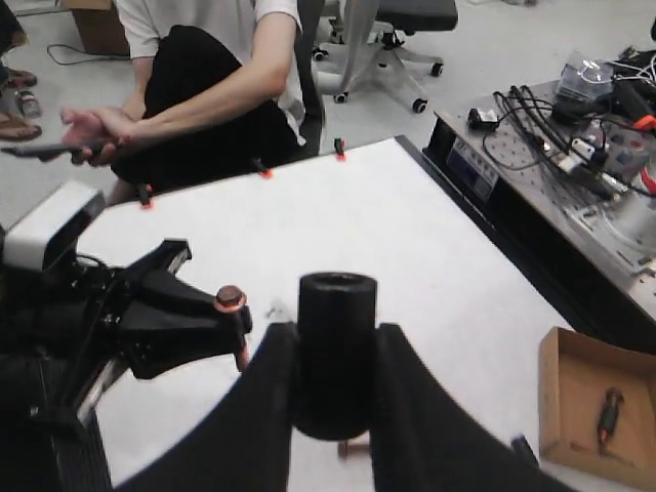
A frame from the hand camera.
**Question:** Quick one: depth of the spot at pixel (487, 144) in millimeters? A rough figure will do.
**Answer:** It's roughly 874 millimeters from the lens.

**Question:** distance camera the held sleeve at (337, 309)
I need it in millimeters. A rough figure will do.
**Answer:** That's 104 millimeters.

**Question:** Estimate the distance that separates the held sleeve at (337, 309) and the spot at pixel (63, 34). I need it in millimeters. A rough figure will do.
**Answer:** Straight line: 2648 millimeters.

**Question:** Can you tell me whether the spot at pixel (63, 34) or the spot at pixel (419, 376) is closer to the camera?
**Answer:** The spot at pixel (419, 376) is closer to the camera.

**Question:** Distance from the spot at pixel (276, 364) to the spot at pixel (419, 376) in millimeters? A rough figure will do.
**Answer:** Close to 26 millimeters.

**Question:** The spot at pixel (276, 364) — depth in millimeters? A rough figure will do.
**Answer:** The camera is 92 millimeters from the spot at pixel (276, 364).

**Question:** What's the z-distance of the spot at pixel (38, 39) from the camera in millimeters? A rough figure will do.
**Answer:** Depth: 2223 millimeters.

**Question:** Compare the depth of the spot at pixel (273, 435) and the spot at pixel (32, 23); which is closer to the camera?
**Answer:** The spot at pixel (273, 435), by the look of it.

